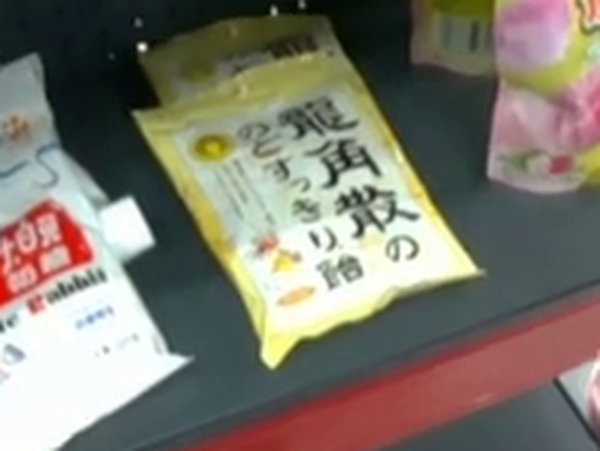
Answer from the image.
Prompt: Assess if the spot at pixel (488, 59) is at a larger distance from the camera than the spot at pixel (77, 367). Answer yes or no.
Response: Yes.

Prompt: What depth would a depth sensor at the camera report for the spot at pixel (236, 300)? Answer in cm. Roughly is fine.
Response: 54cm.

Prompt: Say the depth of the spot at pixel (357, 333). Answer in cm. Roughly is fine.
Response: 53cm.

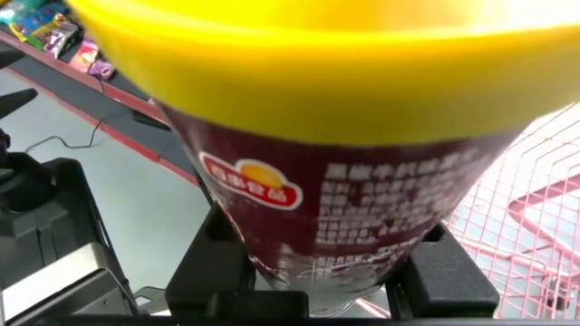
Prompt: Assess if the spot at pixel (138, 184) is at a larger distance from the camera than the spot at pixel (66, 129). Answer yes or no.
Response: No.

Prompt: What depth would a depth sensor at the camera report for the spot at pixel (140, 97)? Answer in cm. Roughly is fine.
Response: 86cm.

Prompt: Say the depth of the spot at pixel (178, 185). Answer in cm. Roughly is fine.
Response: 130cm.

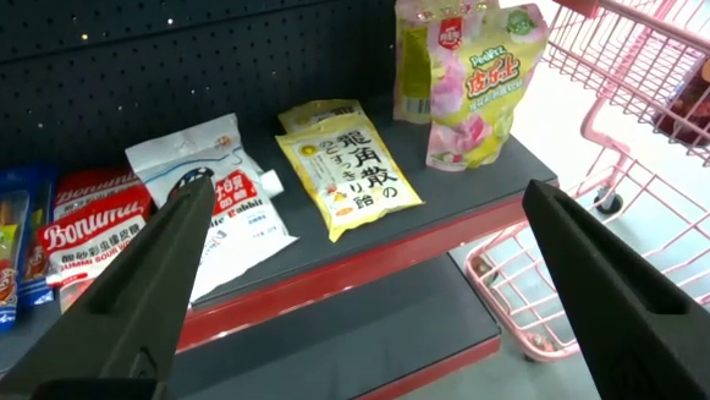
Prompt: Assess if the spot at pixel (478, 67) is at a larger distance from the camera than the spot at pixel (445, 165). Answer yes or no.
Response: No.

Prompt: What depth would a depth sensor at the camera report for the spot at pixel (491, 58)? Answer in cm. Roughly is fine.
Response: 49cm.

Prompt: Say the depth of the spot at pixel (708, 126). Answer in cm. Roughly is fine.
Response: 43cm.

